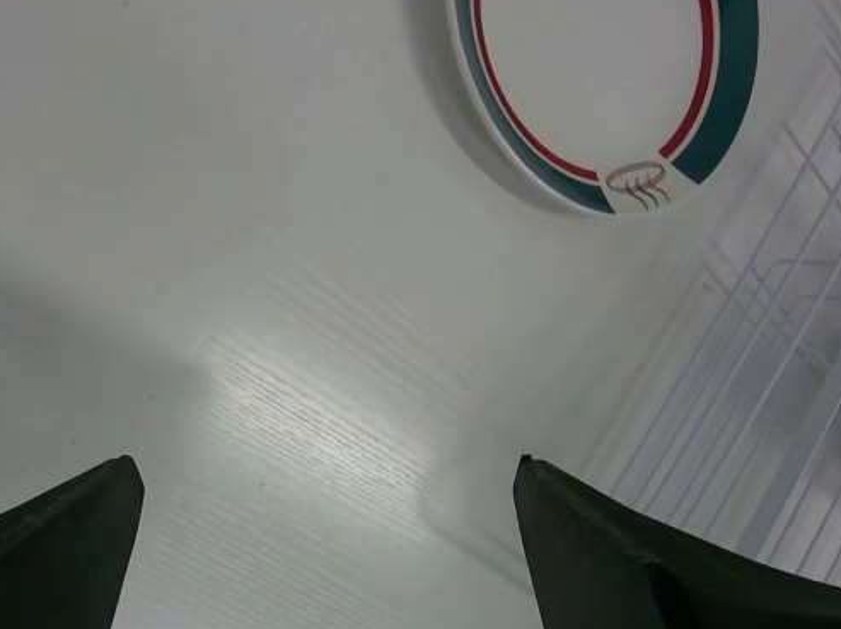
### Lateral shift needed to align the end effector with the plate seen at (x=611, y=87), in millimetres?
Right 144 millimetres.

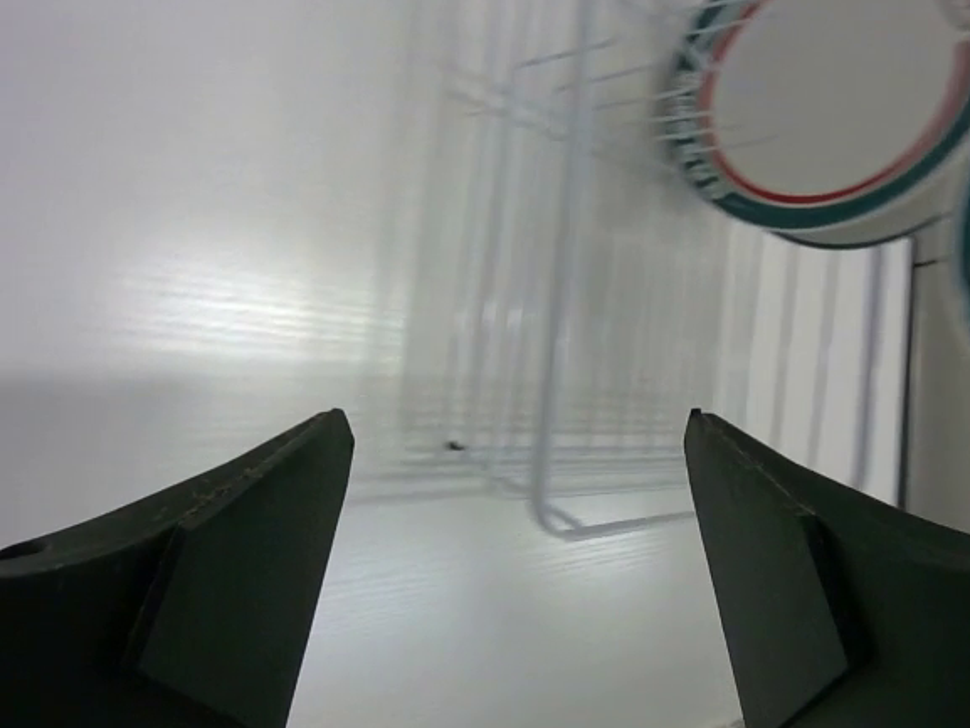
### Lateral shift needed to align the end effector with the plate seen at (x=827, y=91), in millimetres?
Right 198 millimetres.

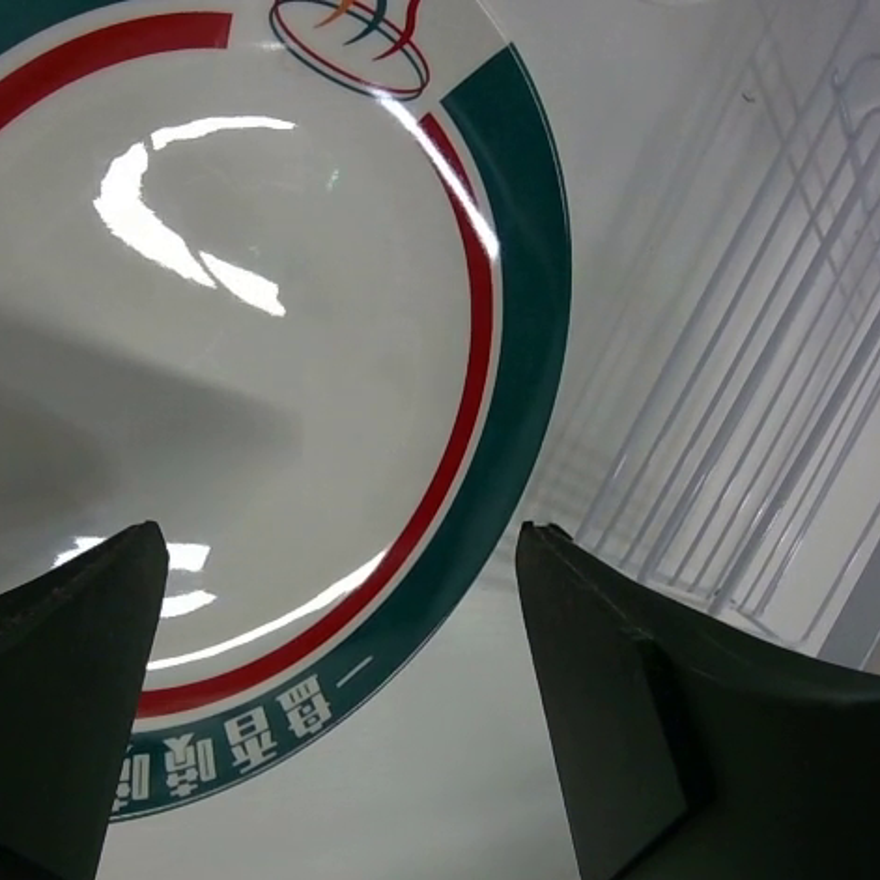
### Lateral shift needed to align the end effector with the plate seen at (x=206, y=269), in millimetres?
Left 28 millimetres.

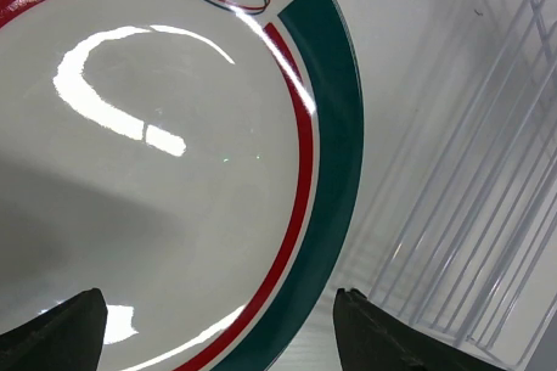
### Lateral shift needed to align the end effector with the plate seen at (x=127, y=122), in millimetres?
Left 29 millimetres.

